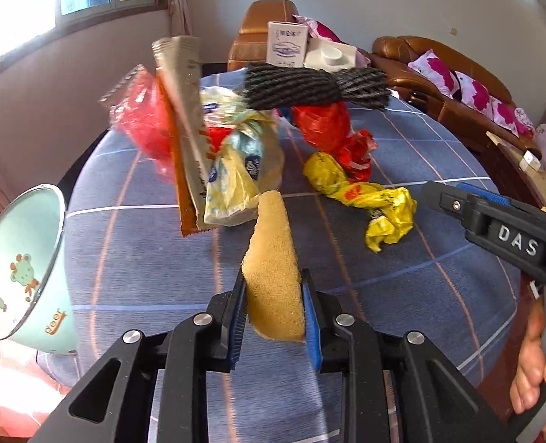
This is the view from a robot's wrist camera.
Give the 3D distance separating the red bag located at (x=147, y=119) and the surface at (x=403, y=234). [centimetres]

20.1

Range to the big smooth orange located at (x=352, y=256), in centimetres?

not in this picture

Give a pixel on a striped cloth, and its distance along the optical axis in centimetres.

(x=311, y=87), 15.6 cm

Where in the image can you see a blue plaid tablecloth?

(x=388, y=291)

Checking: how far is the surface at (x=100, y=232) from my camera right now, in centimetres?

15.8

